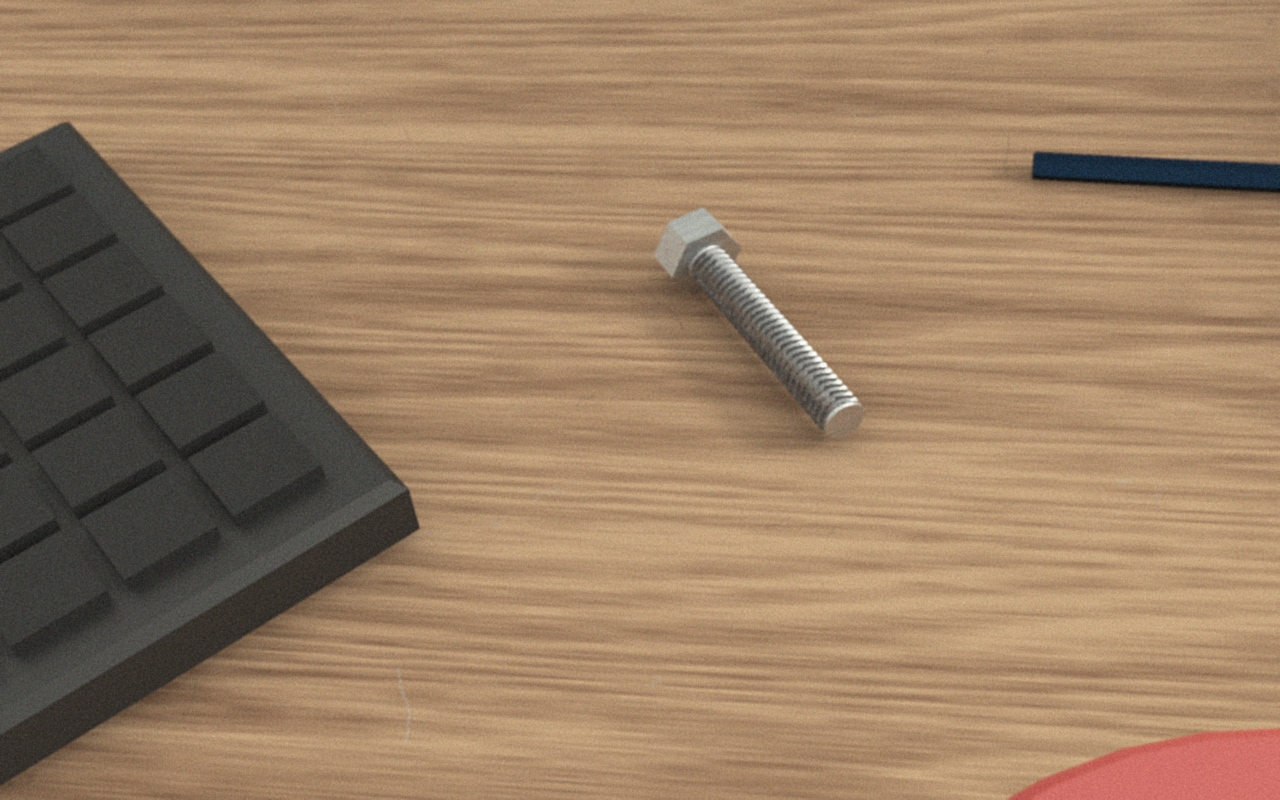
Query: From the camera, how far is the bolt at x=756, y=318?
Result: The distance from the camera to the bolt at x=756, y=318 is 12.7 inches.
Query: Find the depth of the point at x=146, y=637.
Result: In this image, the depth of the point at x=146, y=637 is roughly 11.2 inches.
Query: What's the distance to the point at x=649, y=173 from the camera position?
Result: The distance from the camera to the point at x=649, y=173 comes out to 14.5 inches.
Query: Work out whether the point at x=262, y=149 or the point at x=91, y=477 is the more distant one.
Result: Ranking the point at x=262, y=149 and the point at x=91, y=477 by depth, the farther comes out as the point at x=262, y=149.
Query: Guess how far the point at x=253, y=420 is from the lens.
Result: Seen from the camera, the point at x=253, y=420 lies at a depth of 12.3 inches.
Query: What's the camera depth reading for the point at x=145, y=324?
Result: In this image, the depth of the point at x=145, y=324 is roughly 12.9 inches.
